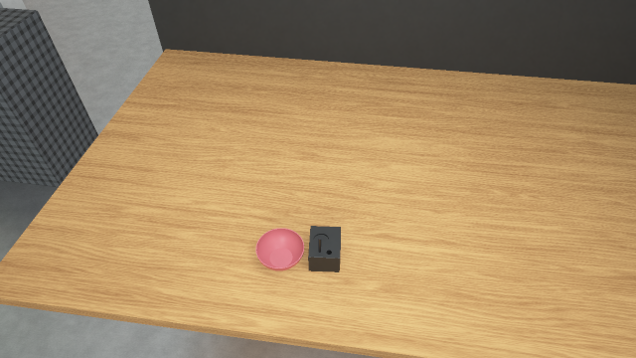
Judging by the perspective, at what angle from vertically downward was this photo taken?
44 degrees.
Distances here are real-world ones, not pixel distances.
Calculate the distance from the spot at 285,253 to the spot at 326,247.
4 inches.
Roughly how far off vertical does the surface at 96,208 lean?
90 degrees.
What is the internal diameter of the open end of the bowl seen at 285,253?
4 inches.
